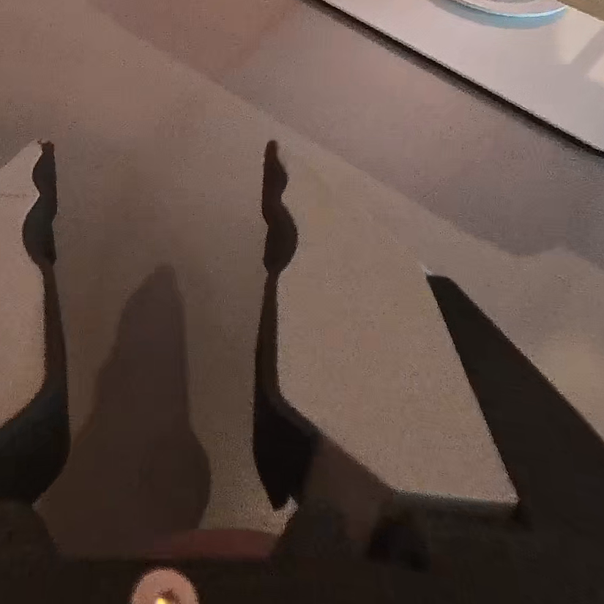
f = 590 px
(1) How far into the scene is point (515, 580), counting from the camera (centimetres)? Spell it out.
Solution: Seven centimetres
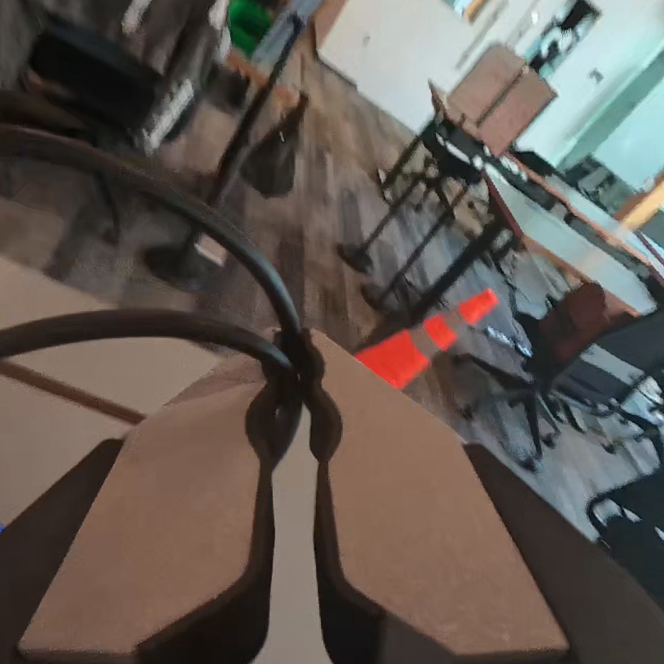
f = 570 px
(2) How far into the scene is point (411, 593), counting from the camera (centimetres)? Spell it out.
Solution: Seven centimetres
